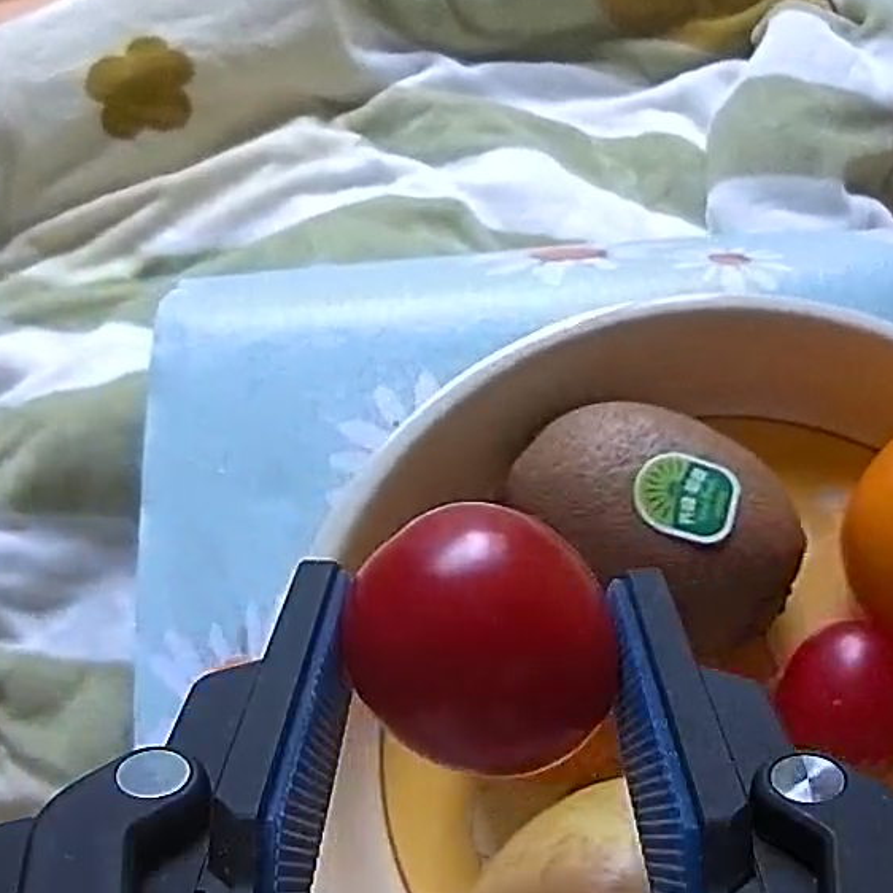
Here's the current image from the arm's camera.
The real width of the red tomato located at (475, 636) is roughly 3.2 centimetres.
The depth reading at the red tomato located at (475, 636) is 10.2 centimetres.
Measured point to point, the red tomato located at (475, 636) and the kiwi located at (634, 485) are 9.4 centimetres apart.
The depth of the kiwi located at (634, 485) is 19.1 centimetres.
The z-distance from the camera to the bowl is 22.8 centimetres.
